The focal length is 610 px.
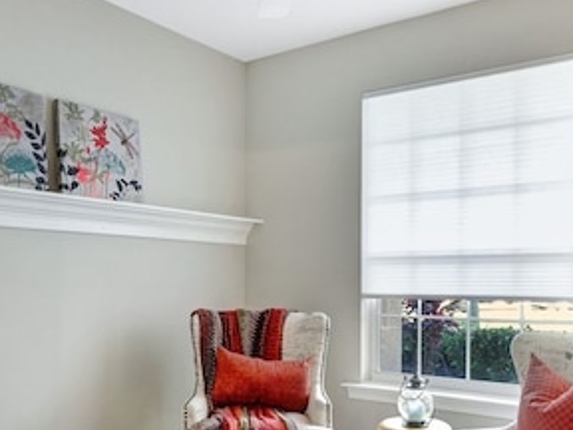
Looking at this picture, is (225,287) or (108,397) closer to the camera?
(108,397)

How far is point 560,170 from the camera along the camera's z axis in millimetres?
3085

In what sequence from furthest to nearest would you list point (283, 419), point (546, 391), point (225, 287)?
point (225, 287)
point (283, 419)
point (546, 391)

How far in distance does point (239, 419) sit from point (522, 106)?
220 cm

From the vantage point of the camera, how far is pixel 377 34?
387cm

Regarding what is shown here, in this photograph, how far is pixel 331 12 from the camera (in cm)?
368

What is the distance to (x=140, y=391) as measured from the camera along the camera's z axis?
144 inches

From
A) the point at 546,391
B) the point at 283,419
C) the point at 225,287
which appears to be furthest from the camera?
the point at 225,287

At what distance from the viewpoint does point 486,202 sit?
3.33m

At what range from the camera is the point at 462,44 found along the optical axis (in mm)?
3514

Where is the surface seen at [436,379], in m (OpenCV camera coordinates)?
(0.90, 0.99, 3.50)

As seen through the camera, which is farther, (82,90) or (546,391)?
(82,90)

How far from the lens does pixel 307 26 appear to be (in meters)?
3.90

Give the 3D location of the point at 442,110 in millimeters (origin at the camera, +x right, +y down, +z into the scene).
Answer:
(910, -589, 3542)

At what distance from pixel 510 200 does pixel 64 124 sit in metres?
2.41

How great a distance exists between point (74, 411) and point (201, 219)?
1374mm

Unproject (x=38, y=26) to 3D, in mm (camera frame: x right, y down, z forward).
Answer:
(-1250, -939, 3395)

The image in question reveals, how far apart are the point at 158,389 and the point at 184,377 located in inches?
7.9

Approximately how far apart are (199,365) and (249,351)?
0.30 meters

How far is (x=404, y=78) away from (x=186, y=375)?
2.29 m

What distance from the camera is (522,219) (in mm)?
3184

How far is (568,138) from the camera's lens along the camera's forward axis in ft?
10.1
